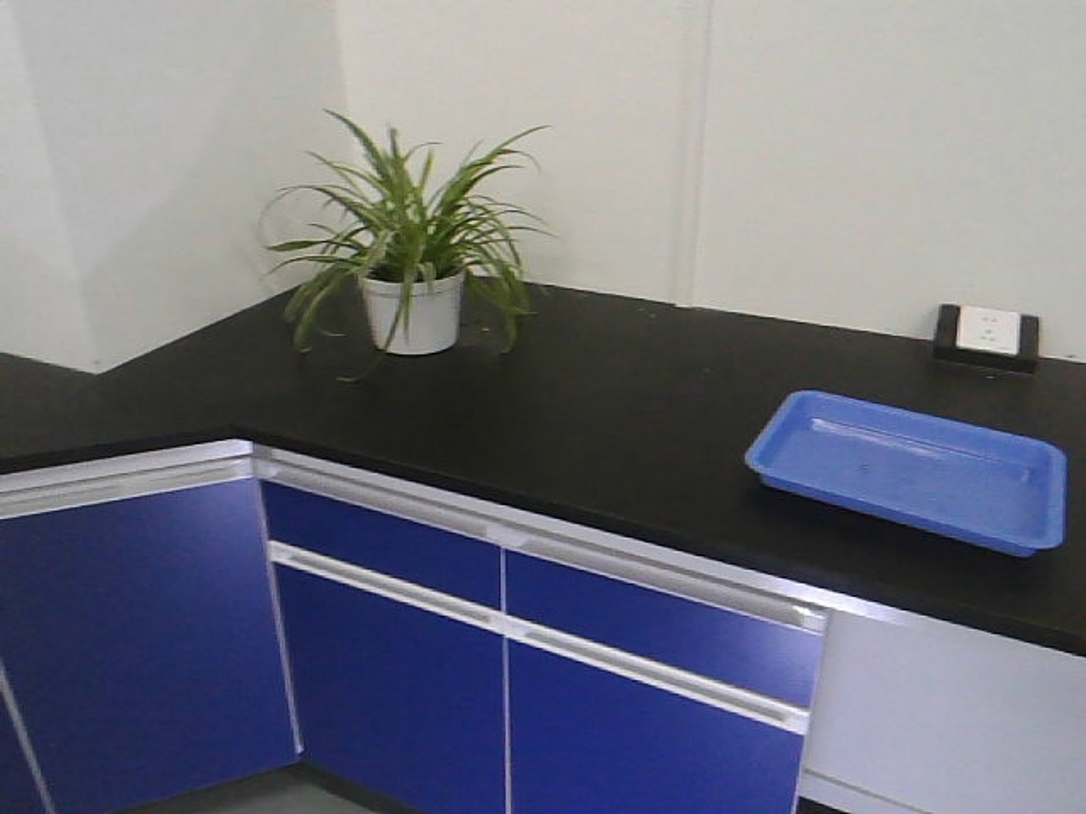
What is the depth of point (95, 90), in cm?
123.4
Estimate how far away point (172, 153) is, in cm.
139.6
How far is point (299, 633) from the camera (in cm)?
124.1
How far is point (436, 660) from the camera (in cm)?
114.5
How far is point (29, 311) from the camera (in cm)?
119.4
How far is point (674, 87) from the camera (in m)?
1.41
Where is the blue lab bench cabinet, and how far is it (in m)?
(172, 619), 1.250 m
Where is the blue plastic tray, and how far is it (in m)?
(1003, 492), 0.950 m
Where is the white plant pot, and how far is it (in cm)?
(426, 311), 149.5 cm
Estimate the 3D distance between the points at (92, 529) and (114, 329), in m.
0.36
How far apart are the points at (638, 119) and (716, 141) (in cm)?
14.2
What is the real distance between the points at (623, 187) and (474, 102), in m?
0.33
